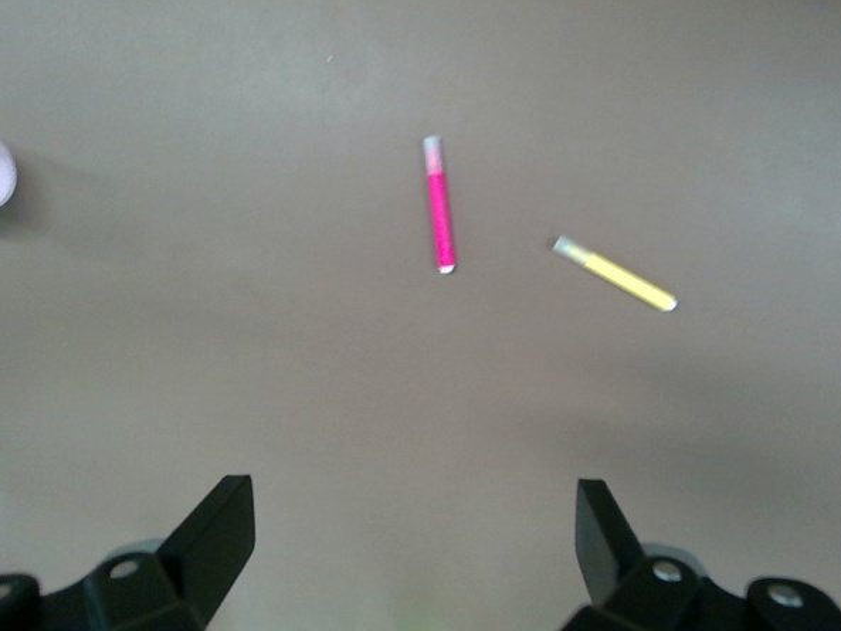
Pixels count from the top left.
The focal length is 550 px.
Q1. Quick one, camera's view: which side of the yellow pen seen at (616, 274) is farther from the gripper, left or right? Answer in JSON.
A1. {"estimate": "right"}

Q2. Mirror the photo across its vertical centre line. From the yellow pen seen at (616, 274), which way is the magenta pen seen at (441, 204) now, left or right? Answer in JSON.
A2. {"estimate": "right"}

